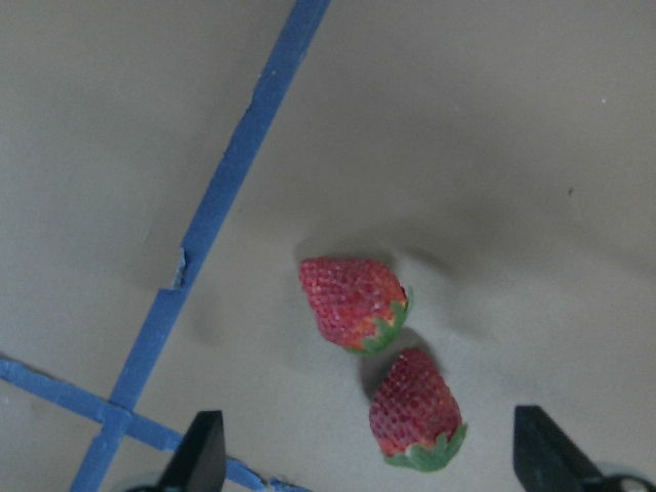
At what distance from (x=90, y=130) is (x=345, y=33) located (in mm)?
90

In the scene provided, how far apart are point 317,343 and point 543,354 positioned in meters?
0.085

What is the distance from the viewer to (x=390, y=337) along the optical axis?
0.488 ft

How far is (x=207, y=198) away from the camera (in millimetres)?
163

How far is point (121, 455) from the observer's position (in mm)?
180

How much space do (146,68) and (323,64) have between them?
0.189 feet

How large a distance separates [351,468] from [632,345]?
117 mm

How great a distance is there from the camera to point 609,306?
17.5 cm

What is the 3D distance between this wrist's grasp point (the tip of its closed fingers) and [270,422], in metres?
0.040

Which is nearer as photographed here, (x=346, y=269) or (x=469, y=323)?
(x=346, y=269)

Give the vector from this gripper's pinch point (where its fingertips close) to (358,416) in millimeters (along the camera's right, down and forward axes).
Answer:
(-1, 6, 20)

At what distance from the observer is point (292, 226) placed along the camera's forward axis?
0.166 metres

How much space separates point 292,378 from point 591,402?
0.378 feet

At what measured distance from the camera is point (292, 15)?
15.3 cm

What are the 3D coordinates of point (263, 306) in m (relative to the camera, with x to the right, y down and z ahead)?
(-0.024, 0.021, 0.171)

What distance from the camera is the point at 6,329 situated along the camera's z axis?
169 mm

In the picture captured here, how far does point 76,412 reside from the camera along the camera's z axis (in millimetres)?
176

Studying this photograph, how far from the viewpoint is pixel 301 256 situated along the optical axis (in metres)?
0.168

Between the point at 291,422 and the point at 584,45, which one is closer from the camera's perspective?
the point at 584,45

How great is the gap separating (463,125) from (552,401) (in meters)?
0.110

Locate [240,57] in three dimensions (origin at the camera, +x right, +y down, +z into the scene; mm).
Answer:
(-29, -62, 154)

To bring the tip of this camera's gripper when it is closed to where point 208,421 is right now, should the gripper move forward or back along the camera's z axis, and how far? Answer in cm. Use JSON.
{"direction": "back", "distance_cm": 2.4}

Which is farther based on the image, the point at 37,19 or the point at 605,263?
the point at 605,263

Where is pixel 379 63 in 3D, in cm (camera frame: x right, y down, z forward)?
(1.7, -6.1, 15.6)

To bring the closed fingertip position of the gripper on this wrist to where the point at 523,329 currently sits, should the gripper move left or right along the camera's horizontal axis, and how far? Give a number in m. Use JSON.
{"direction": "right", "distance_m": 0.059}
